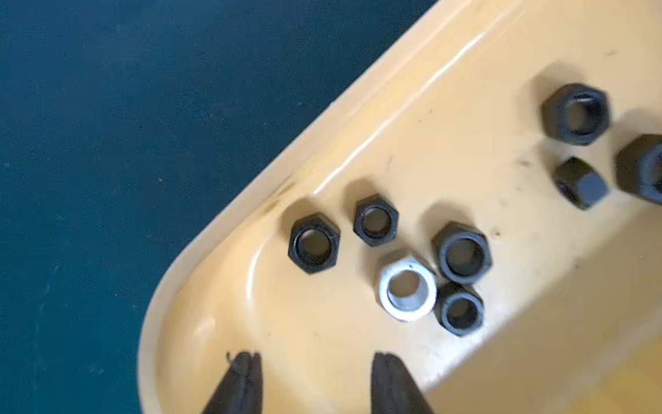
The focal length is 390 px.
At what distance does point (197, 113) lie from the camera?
0.166 meters

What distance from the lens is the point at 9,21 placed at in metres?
0.160

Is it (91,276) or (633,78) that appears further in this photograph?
(91,276)

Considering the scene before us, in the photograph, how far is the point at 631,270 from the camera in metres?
0.170

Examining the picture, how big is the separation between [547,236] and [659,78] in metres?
0.073

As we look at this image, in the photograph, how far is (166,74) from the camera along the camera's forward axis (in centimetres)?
16.3

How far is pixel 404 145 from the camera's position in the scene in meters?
0.163

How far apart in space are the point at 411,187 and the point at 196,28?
112mm

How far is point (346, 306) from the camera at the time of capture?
17.8 centimetres

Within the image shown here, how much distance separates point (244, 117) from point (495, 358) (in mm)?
146

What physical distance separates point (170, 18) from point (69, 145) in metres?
0.072

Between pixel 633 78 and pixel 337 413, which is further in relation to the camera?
pixel 337 413

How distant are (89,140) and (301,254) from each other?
0.107 m

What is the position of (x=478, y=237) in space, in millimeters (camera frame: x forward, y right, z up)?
(158, 58, -10)

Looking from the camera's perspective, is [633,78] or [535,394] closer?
[633,78]

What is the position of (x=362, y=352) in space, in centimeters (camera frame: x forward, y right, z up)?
(18.2, 1.3, -5.9)

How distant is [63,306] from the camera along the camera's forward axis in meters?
0.186

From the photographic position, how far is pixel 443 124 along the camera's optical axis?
6.34 inches

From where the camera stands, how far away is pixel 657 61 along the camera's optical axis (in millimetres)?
153

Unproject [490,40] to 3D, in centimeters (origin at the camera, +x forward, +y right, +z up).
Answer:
(15.4, 6.5, 6.4)

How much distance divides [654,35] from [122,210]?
234 mm
